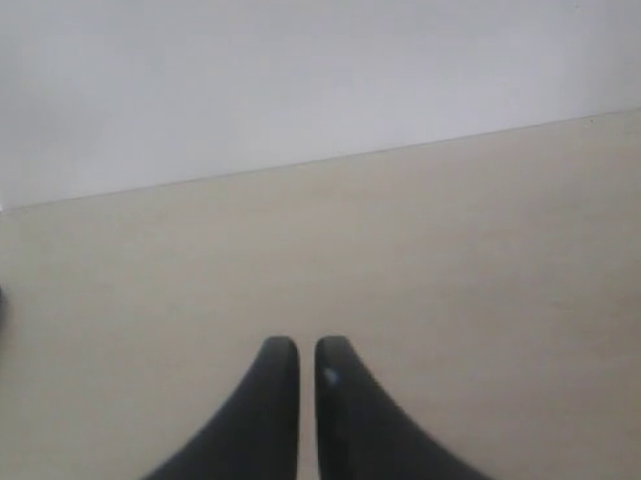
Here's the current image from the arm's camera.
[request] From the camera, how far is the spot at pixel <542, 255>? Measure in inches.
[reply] approx. 18.9 in
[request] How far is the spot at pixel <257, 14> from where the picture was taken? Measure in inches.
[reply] approx. 24.7 in
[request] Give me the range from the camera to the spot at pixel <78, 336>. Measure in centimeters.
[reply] approx. 50.5 cm
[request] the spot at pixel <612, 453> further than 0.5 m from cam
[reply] no
